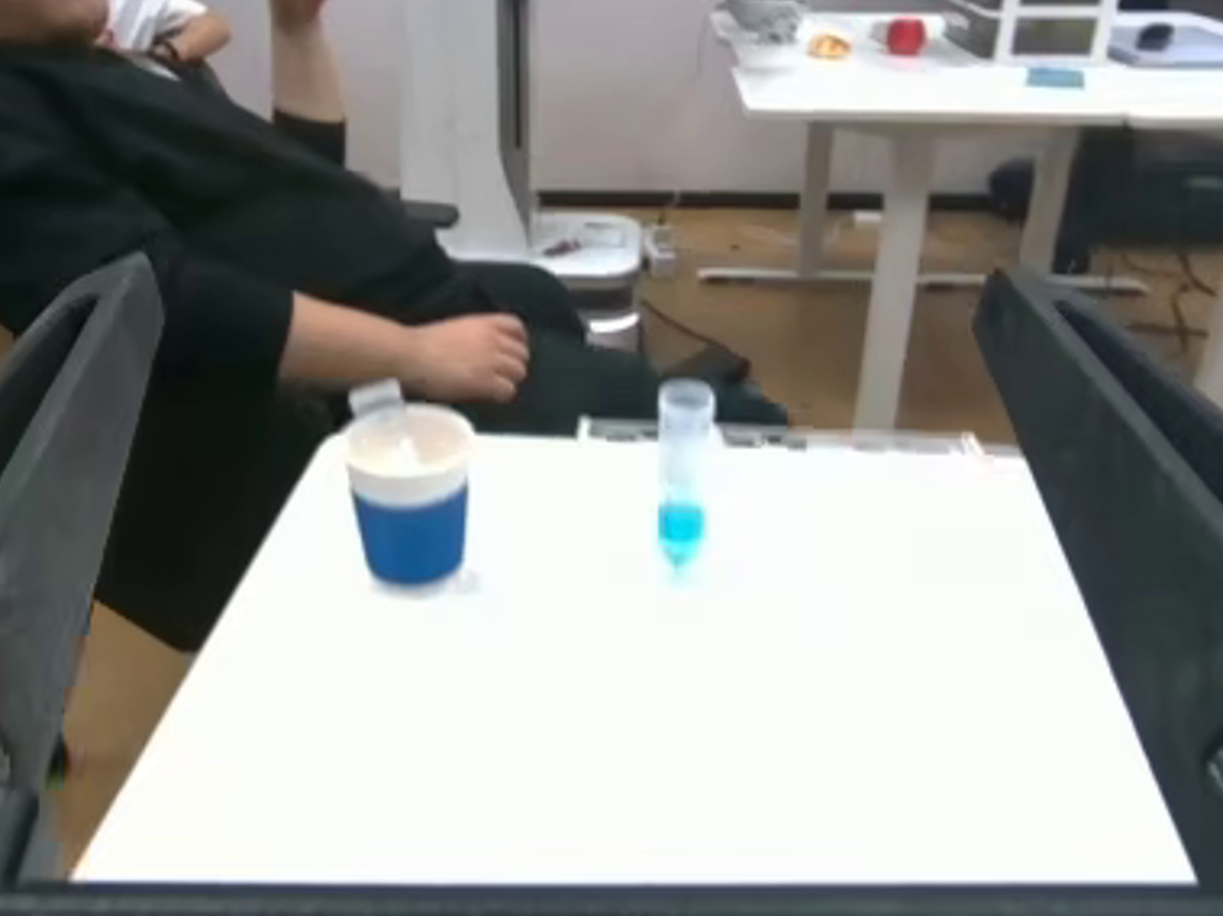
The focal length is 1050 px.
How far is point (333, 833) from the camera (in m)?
0.463
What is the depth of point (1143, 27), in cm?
232.9
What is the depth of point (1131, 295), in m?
2.774
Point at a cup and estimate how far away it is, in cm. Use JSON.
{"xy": [408, 440], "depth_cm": 60.5}
